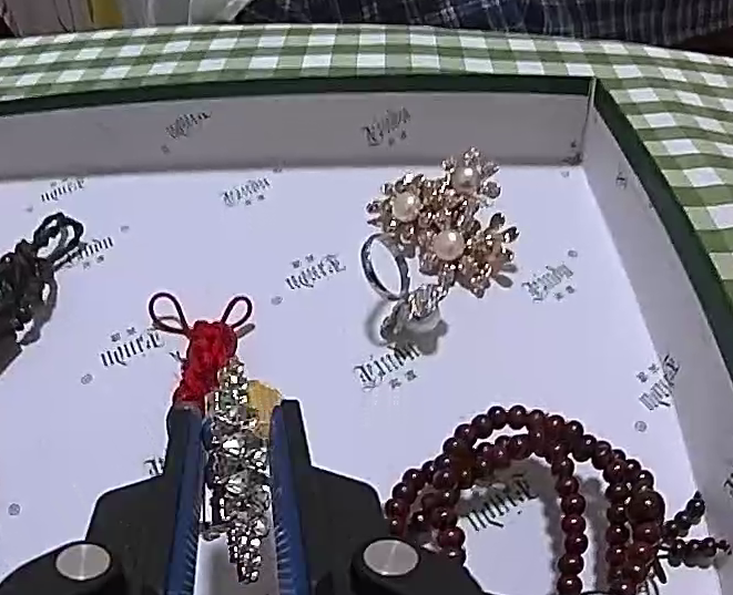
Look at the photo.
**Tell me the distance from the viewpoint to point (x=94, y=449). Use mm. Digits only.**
161

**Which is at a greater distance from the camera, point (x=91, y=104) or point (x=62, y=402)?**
point (x=91, y=104)

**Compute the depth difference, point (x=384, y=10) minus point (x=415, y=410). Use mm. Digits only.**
301

